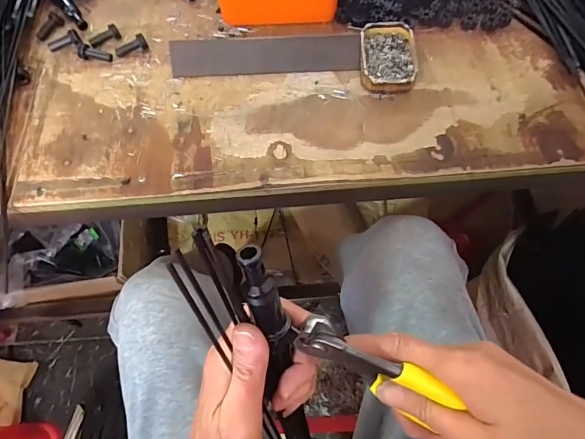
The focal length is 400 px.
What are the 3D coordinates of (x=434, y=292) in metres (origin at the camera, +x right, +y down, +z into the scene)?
(0.147, 0.076, 0.414)

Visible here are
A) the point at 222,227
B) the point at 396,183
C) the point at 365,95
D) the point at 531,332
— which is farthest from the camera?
the point at 222,227

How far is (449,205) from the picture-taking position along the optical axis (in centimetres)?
111.0

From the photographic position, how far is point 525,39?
0.466 m

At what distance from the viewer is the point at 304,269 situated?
1.106 meters

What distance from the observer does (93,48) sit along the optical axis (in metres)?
0.480

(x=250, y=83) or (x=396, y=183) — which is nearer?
(x=396, y=183)

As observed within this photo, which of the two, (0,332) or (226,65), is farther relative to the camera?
(0,332)

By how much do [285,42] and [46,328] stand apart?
1.016m

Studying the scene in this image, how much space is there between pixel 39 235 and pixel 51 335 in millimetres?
295

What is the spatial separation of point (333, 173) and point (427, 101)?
14.0 centimetres

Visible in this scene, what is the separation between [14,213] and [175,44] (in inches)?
9.86

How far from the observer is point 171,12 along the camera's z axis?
510 mm

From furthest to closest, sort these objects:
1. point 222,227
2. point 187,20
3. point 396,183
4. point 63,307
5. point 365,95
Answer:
point 222,227, point 63,307, point 187,20, point 365,95, point 396,183

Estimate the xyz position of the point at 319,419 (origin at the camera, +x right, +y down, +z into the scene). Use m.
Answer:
(0.066, 0.482, 0.962)

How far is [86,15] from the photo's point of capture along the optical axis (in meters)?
0.504

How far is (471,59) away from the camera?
0.462 meters

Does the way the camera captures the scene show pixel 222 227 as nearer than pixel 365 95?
No

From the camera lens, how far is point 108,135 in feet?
1.439

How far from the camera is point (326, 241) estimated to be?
1.013 meters

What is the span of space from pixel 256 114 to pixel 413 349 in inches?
12.19

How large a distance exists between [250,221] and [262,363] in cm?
94.0

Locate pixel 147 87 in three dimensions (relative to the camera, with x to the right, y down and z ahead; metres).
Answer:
(-0.169, -0.154, 0.464)
